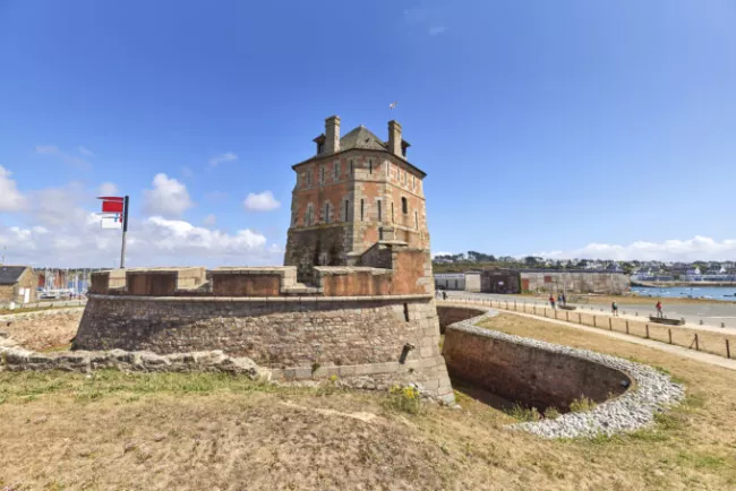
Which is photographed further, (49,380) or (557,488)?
(49,380)

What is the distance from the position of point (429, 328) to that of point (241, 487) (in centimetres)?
929

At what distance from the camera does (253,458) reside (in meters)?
4.49

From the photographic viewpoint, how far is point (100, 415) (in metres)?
5.57

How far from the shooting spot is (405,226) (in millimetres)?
19078

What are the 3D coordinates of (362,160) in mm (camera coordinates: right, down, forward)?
(-284, -4768, 17562)

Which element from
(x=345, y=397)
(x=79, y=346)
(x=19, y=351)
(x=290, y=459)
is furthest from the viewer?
(x=79, y=346)

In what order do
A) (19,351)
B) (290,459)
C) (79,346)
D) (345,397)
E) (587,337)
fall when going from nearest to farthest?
(290,459) < (345,397) < (19,351) < (79,346) < (587,337)

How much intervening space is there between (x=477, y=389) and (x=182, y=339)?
13.3 metres

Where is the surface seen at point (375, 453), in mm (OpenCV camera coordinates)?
(113, 3194, 4840)

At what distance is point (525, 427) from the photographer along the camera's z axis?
697 centimetres

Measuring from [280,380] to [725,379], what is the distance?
1361 centimetres

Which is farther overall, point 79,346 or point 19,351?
point 79,346

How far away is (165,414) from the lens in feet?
18.7

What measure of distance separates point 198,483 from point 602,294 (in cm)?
5893

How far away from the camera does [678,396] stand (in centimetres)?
827

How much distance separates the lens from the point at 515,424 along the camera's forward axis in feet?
23.7

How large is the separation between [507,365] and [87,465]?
14.9 meters

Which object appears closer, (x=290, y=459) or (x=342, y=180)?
(x=290, y=459)

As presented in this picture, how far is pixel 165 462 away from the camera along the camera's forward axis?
14.3ft

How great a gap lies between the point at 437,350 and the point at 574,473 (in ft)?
23.7

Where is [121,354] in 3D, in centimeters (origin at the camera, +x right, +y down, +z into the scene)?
(-678, 301, 866)

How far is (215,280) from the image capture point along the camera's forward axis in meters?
10.6
